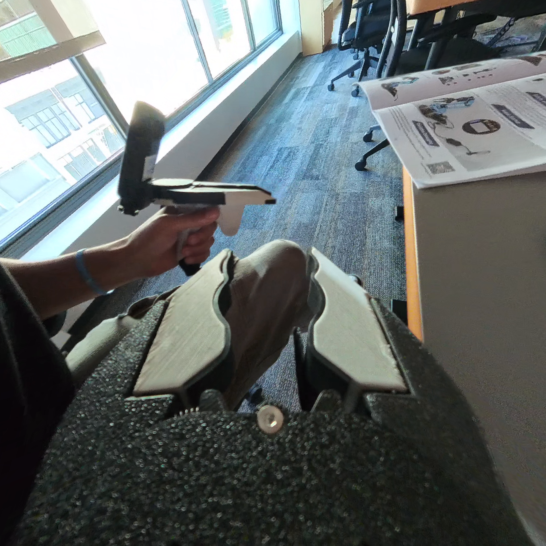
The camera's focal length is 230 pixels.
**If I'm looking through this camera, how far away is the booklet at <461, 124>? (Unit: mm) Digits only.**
277

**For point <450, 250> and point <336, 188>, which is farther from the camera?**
point <336, 188>

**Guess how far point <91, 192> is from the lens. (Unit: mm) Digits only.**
1314

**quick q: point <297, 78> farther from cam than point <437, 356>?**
Yes

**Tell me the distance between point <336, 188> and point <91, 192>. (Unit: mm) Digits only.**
1444

